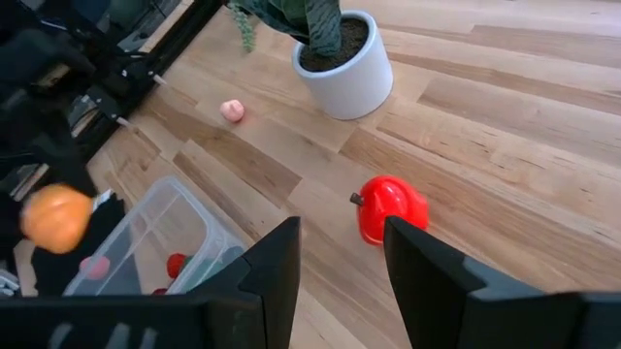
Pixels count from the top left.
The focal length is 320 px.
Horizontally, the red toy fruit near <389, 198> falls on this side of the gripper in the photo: right
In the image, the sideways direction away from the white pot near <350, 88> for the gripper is left.
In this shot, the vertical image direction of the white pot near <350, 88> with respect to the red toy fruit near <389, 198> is up.
